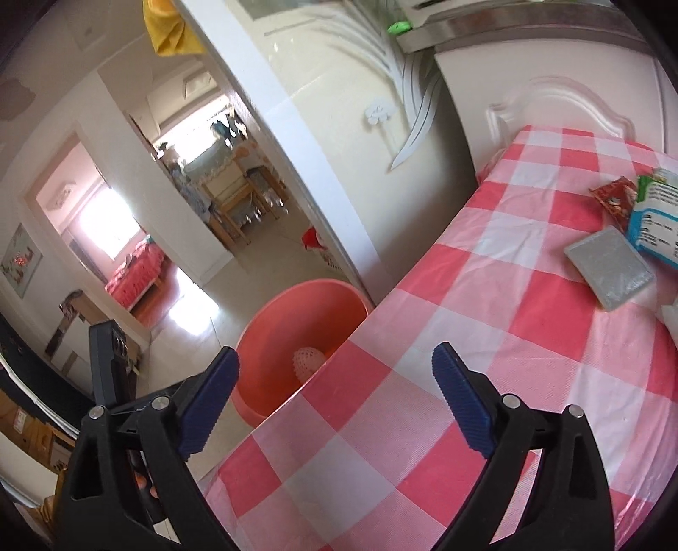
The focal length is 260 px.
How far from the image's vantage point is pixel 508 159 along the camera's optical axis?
0.25 meters

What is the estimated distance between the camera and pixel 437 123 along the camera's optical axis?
47.2cm

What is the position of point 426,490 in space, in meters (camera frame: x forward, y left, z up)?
(0.096, -0.048, -0.113)

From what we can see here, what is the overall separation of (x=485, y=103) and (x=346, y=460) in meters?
0.52

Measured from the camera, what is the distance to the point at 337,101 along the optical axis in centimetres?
35.6

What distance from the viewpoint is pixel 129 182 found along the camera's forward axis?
152.9cm

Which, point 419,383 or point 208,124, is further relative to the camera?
point 208,124

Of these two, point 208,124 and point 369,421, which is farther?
point 208,124

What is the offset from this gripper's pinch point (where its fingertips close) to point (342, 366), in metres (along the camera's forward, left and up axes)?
(0.055, -0.004, -0.029)

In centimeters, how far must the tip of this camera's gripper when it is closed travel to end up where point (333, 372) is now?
6.5

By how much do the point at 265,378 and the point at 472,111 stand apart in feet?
1.92

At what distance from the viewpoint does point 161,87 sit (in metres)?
2.37

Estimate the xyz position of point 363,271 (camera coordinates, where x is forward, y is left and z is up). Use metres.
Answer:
(0.448, -0.049, 0.010)

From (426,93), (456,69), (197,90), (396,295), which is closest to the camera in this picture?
(396,295)

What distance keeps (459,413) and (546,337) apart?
0.09 metres

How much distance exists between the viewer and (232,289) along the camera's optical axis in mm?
1769

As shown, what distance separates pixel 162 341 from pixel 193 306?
442 millimetres

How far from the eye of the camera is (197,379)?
8.2cm

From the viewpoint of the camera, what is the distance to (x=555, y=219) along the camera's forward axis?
0.523 feet

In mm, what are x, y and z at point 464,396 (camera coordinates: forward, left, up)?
(77, -46, -42)

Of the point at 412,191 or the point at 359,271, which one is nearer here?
the point at 359,271

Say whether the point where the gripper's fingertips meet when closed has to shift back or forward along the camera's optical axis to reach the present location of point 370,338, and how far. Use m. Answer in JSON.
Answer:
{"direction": "forward", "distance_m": 0.061}

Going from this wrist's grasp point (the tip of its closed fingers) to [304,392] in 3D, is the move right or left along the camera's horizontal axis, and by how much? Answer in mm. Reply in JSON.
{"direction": "left", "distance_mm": 25}

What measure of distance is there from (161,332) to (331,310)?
88.68 inches

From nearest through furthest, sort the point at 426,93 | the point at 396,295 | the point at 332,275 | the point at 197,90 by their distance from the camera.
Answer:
the point at 396,295
the point at 426,93
the point at 332,275
the point at 197,90

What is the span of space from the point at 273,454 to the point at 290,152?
336 mm

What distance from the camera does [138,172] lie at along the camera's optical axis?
1.54 meters
